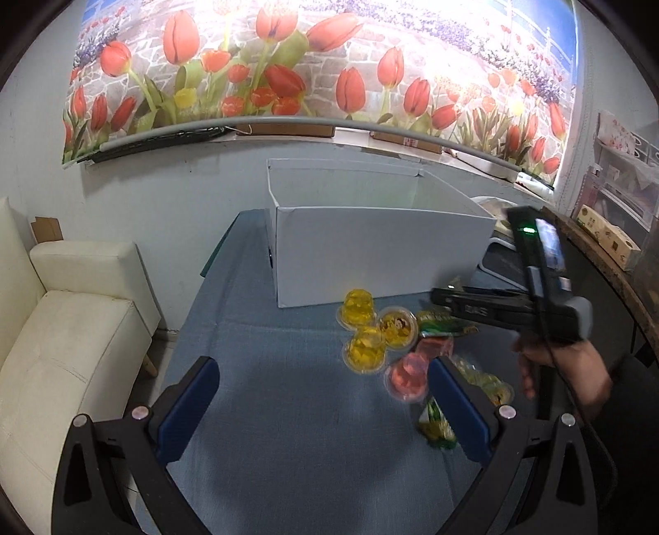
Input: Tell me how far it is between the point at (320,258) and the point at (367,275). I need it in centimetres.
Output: 6.2cm.
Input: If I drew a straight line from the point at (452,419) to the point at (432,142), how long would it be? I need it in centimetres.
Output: 56.6cm.
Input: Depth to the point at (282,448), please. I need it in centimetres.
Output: 16.3cm.
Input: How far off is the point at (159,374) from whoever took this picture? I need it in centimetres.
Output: 75.0cm.
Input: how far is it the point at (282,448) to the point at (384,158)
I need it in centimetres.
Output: 54.5cm.
